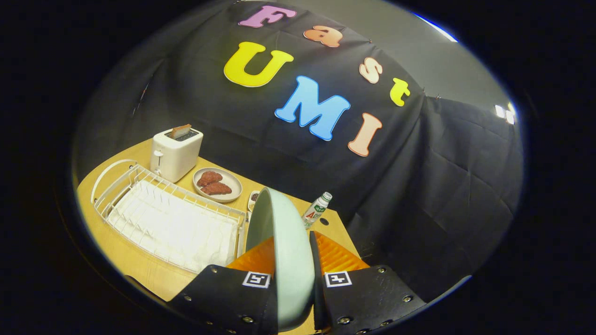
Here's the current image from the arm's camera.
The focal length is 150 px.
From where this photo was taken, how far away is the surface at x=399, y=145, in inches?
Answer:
38.4 inches
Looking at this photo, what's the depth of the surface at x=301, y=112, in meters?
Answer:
0.782 meters
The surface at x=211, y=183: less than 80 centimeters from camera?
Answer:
yes
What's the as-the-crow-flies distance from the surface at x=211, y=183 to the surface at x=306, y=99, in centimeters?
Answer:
66.0 centimeters
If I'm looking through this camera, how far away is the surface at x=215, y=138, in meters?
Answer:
0.727 meters
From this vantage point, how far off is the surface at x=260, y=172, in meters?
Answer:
0.857 meters
